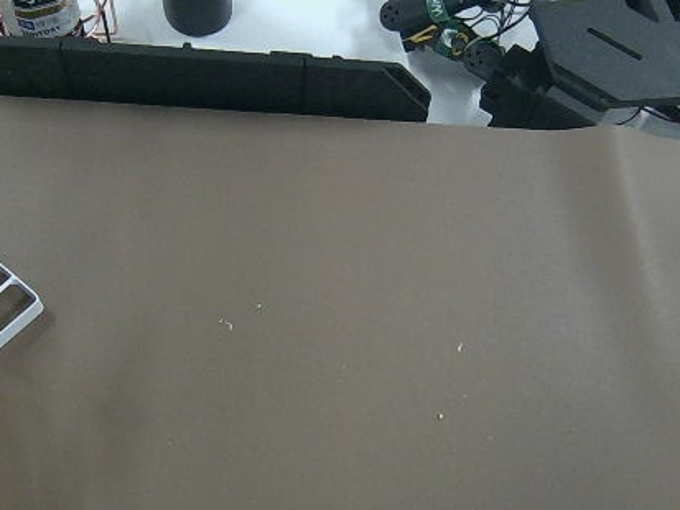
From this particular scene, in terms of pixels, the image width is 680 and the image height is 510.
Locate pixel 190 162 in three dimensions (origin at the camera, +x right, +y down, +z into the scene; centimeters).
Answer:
(-11.7, -7.2, 60.4)

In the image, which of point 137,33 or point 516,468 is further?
point 137,33

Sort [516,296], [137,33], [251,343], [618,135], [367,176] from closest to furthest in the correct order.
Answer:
[251,343] → [516,296] → [367,176] → [618,135] → [137,33]

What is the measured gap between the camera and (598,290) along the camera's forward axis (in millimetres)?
583

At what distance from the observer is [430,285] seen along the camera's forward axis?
1.871 feet

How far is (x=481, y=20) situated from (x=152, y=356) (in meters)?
0.50

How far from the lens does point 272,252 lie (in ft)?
1.87

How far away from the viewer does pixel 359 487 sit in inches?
19.22

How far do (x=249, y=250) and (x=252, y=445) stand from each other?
148 mm

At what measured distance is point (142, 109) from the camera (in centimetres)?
62.5

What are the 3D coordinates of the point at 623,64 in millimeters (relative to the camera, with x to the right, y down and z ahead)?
(244, -163, 672)

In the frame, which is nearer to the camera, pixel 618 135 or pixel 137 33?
pixel 618 135

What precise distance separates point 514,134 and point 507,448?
0.898ft

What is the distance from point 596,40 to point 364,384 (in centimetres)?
38.1

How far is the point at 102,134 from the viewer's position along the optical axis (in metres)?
0.61

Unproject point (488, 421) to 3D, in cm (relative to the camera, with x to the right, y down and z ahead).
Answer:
(10.2, 11.5, 52.0)

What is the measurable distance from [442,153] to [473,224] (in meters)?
0.07

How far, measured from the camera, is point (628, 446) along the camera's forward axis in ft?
1.71

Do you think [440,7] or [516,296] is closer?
[516,296]

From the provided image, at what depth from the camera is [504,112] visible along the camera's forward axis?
0.72 m

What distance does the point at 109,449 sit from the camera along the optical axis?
0.48m

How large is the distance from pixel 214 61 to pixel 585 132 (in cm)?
31.4

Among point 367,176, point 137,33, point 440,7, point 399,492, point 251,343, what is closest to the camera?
point 399,492
